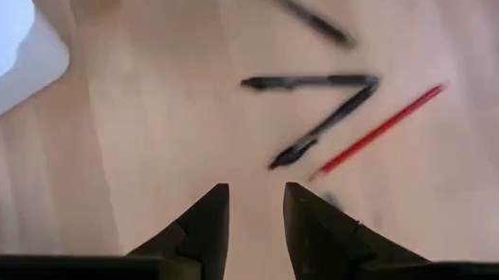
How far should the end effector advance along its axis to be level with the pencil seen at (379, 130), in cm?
19.7
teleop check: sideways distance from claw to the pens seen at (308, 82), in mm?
right by 67
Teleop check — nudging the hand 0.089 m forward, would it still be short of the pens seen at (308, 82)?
yes
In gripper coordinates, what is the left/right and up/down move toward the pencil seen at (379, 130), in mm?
right by 139; down by 38
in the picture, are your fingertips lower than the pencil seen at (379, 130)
yes
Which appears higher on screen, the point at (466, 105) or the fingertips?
the point at (466, 105)
